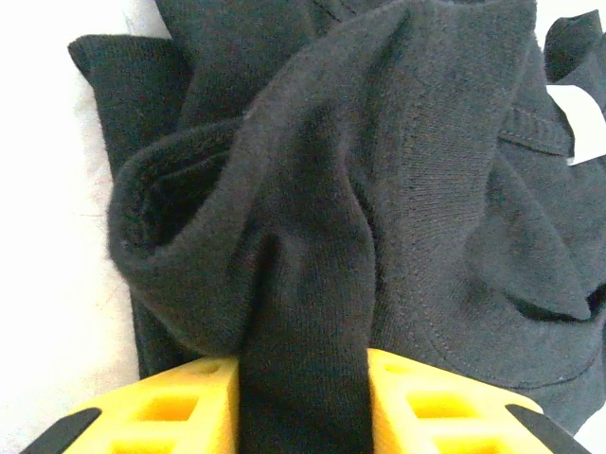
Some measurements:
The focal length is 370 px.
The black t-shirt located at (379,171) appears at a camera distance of 85 mm.
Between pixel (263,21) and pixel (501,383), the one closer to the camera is pixel (263,21).
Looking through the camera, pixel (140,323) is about 86 mm away.
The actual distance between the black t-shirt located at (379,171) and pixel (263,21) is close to 45 mm.
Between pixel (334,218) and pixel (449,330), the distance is 62 mm.
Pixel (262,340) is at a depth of 75 mm.
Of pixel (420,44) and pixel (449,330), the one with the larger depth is pixel (449,330).
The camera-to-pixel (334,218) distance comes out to 75 mm.
